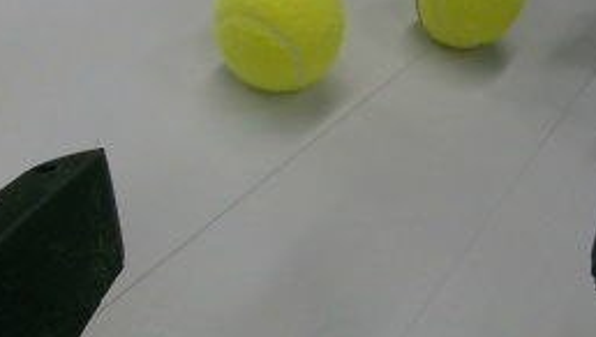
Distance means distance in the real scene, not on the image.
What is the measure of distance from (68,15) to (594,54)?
34.7cm

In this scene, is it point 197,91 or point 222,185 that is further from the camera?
point 197,91

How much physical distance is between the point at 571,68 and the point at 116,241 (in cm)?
33.9

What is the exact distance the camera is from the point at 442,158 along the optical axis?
26.2 cm

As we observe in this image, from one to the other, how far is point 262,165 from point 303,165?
0.066 ft

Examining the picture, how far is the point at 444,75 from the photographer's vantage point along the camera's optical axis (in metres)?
0.312

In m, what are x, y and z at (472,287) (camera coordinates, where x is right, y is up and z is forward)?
(0.075, -0.051, 0.209)

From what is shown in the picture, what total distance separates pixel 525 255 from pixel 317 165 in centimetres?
10.7

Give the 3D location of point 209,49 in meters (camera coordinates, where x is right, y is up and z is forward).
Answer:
(-0.050, 0.067, 0.297)

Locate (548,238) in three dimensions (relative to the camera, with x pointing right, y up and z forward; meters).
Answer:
(0.121, -0.034, 0.233)

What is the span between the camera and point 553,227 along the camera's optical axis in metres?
0.238

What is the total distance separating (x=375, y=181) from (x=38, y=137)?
0.157 metres

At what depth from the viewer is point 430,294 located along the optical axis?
20.4 centimetres

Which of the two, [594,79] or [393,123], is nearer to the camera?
[393,123]

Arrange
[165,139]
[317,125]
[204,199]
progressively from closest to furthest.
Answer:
[204,199] → [165,139] → [317,125]

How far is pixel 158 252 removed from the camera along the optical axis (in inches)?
7.96

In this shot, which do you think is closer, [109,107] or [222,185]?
[222,185]

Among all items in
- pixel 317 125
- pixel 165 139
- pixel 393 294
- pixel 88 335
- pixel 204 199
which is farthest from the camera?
pixel 317 125

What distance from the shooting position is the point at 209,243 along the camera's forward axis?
208 millimetres

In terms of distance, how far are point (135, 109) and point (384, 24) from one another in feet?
0.578

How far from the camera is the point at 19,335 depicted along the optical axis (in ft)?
0.218

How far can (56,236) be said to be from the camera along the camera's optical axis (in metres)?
0.076

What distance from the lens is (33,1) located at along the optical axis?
30.4cm
